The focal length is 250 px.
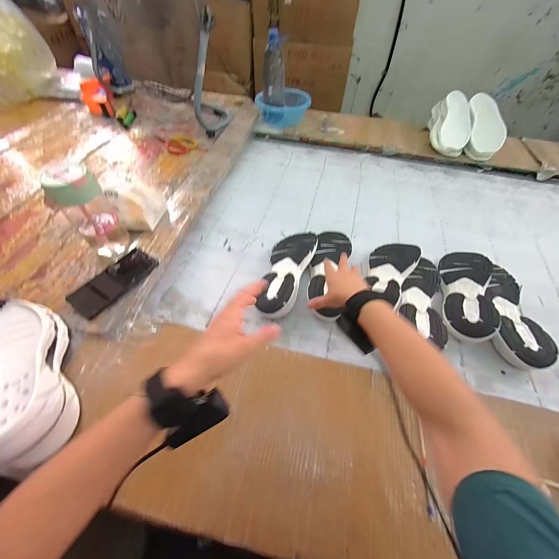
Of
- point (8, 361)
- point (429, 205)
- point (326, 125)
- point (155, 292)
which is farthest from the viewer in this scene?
point (326, 125)

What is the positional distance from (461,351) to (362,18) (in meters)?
2.142

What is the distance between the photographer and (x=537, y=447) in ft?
1.264

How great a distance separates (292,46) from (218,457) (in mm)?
2093

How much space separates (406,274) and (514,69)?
205.7 centimetres

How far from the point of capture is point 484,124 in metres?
0.872

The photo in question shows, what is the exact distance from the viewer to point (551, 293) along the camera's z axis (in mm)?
599

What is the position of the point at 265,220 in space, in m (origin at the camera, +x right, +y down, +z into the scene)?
(-0.042, -0.172, 0.718)

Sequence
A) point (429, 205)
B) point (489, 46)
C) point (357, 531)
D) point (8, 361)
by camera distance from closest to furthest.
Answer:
point (357, 531) → point (8, 361) → point (429, 205) → point (489, 46)

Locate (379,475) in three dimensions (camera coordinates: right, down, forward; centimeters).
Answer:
(14.4, 28.4, 35.8)

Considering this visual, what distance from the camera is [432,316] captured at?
1.642ft

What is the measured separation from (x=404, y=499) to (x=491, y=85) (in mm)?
2428

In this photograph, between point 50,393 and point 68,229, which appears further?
point 68,229

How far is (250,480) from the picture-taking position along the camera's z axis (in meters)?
0.351

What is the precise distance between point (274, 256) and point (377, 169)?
1.861ft

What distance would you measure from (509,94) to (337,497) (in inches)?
98.68

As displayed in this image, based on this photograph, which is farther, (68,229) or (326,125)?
(326,125)

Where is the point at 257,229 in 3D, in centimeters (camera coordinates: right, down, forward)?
(-6.1, -14.1, 69.5)

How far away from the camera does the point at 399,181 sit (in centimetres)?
84.4

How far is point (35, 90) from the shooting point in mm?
1036

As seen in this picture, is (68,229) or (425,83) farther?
(425,83)

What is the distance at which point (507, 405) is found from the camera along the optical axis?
412 mm

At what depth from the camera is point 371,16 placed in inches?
62.50
